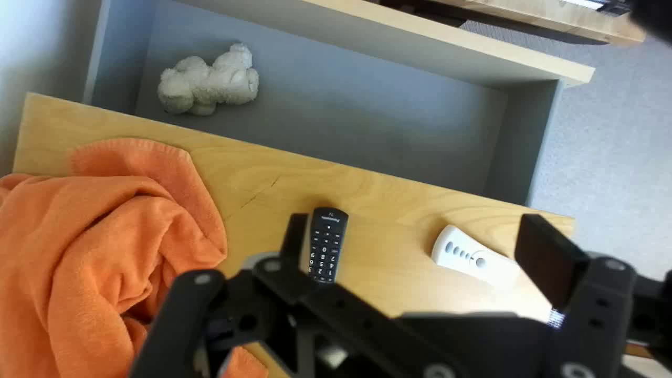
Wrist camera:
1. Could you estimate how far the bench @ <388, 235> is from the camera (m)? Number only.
0.573
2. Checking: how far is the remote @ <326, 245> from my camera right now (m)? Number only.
0.538
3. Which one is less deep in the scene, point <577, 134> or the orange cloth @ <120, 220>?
orange cloth @ <120, 220>
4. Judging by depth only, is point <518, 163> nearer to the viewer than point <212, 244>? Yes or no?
No
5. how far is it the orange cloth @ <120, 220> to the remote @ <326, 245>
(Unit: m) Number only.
0.256
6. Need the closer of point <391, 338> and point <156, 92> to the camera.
point <391, 338>
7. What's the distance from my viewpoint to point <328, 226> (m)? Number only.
0.535
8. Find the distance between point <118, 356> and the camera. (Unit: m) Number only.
0.420
